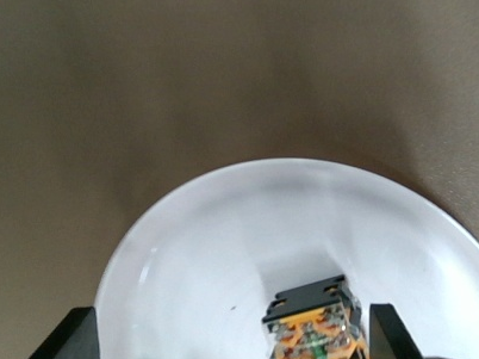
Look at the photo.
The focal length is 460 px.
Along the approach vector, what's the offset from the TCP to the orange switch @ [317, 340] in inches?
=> 0.2 inches
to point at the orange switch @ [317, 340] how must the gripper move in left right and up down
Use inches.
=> 1.2 inches to the right / 0.5 inches down
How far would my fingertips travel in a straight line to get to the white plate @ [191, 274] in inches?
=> 1.8 inches
